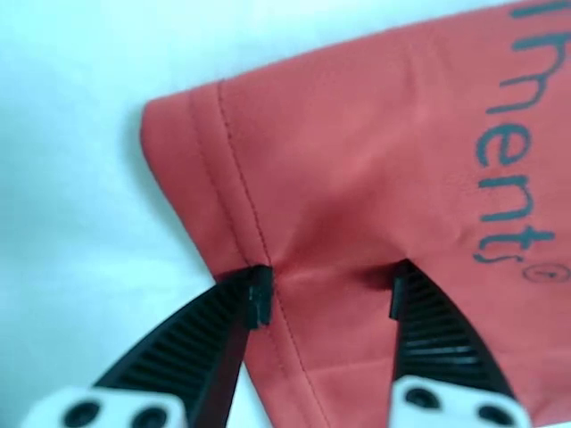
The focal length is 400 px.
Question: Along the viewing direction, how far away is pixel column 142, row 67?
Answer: 0.109 m

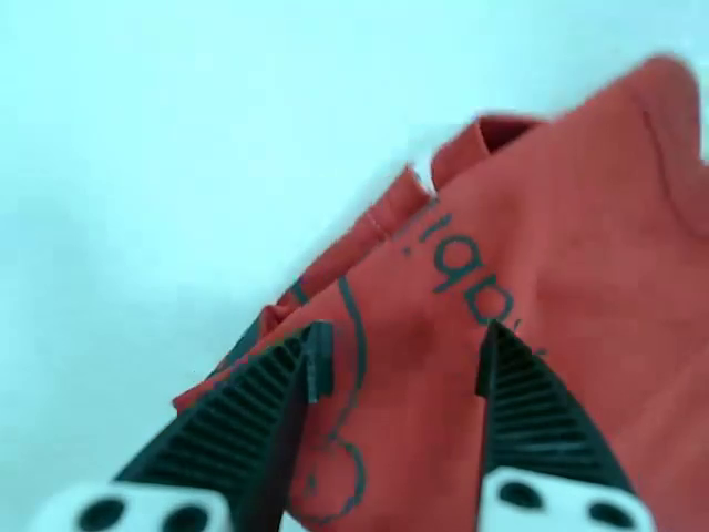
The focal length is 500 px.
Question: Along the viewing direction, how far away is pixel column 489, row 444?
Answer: 0.086 m

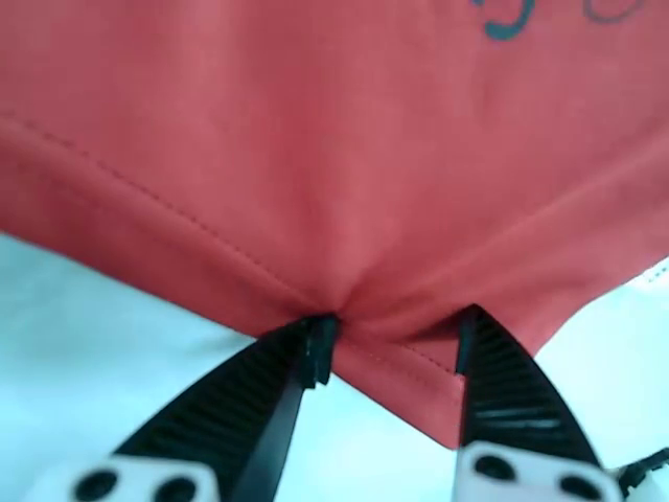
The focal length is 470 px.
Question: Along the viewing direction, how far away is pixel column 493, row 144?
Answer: 0.112 m

